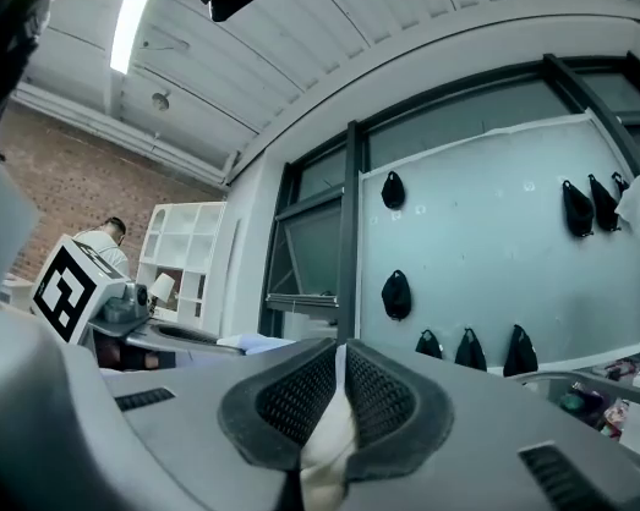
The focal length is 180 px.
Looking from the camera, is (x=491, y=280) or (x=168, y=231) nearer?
(x=491, y=280)

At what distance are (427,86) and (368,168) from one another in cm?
79.2

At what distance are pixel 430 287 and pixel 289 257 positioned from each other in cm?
133.9

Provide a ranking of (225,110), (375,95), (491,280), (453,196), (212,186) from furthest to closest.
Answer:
1. (212,186)
2. (225,110)
3. (375,95)
4. (453,196)
5. (491,280)

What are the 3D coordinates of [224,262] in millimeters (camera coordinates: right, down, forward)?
(-881, 66, 1657)

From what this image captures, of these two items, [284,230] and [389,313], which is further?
[284,230]

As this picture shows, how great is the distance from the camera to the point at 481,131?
774 millimetres

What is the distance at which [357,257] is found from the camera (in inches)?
43.67

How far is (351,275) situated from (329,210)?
62.6 centimetres

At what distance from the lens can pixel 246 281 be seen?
157.8 cm

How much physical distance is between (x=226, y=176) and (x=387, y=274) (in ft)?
7.579

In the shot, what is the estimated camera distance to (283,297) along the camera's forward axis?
1.486m

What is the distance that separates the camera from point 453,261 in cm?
75.6

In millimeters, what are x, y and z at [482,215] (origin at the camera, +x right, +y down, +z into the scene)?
(766, -185, 683)

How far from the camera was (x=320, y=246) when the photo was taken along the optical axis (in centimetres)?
156.4

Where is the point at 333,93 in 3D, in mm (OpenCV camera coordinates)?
(77, -1301, 1208)

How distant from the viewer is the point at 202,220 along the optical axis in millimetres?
1648

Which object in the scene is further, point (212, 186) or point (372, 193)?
point (212, 186)

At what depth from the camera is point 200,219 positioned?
1.631 meters

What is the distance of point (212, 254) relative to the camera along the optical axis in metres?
1.495

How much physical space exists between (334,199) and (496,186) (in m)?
1.029

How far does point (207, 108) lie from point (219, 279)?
1.823 metres

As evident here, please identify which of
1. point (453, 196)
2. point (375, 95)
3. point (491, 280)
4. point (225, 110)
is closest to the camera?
point (491, 280)
